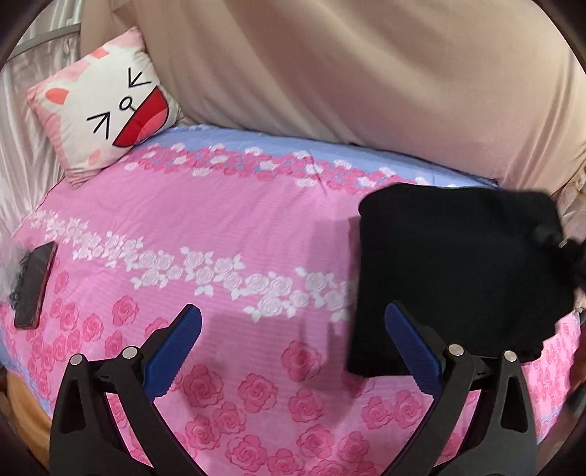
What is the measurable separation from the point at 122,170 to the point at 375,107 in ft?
1.814

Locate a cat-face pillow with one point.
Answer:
[106, 109]

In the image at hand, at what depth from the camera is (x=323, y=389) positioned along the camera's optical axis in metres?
0.164

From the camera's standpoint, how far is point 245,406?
0.148 m

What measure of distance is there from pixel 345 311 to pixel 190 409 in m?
0.179

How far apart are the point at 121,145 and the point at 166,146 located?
122mm

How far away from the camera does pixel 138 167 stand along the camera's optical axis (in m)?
0.390

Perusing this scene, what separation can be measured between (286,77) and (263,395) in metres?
0.511

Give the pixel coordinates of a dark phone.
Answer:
[35,283]

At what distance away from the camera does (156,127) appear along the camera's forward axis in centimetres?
46.2

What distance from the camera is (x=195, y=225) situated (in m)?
0.286

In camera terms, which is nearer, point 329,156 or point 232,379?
point 232,379

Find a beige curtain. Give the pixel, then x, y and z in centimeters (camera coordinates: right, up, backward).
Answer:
(348,73), at (10.4, 30.1, -32.1)

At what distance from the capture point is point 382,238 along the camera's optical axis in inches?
8.27

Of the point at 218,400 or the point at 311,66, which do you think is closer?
the point at 218,400

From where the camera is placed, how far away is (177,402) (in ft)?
0.453

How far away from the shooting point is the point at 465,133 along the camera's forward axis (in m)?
0.340

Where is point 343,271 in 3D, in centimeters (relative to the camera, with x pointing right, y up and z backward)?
(6.1, -3.8, -25.7)

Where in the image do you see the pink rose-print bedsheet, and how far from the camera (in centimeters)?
[227, 227], 29.0 centimeters

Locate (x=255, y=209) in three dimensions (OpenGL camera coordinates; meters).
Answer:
(-0.051, 0.043, -0.321)

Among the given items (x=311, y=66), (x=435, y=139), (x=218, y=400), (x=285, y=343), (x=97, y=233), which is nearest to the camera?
(x=218, y=400)
